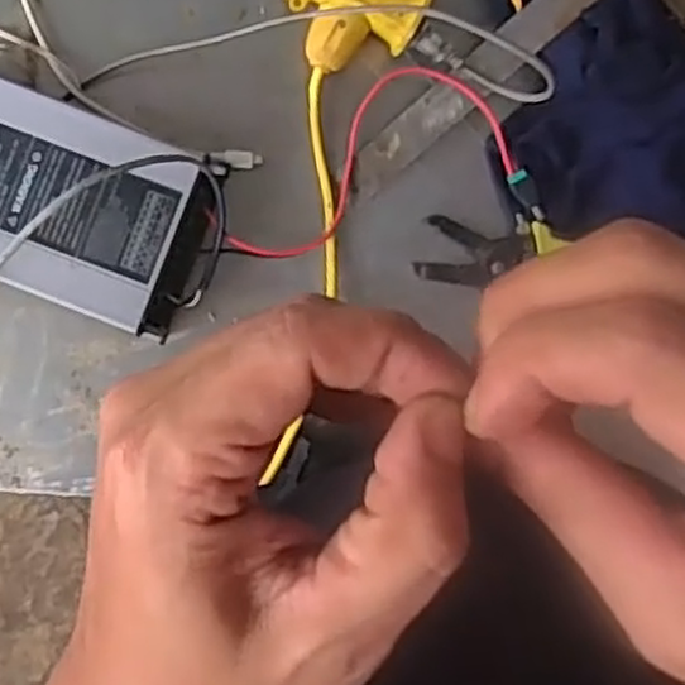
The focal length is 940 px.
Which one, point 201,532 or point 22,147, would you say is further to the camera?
point 22,147

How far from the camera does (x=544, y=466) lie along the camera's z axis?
21.5 centimetres

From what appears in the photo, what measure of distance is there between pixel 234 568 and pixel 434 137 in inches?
16.71

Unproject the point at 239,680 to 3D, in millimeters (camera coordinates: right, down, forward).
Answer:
(-22, 68, 207)

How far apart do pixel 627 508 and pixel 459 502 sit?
35mm

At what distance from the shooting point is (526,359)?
0.634 feet

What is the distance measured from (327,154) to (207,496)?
0.410 metres

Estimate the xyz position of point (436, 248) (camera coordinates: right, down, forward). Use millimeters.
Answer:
(56, -60, 591)

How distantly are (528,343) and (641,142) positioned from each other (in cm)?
42.9

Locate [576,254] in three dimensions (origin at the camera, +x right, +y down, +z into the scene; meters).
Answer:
(0.047, -0.019, 0.202)

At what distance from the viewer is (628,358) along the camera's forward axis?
183mm

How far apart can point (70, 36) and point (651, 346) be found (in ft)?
1.528

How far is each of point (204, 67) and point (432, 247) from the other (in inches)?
7.07

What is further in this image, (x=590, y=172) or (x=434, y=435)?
(x=590, y=172)

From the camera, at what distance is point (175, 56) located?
55.6cm

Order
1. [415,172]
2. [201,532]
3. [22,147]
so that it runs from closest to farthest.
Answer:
[201,532]
[22,147]
[415,172]

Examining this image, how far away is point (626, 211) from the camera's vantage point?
595 millimetres

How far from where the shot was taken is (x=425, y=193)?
1.931ft

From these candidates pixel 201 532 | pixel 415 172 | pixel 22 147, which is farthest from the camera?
pixel 415 172

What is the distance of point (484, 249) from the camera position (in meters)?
0.596

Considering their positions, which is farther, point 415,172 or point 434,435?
point 415,172

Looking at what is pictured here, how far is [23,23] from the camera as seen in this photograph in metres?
0.541

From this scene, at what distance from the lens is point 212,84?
563mm
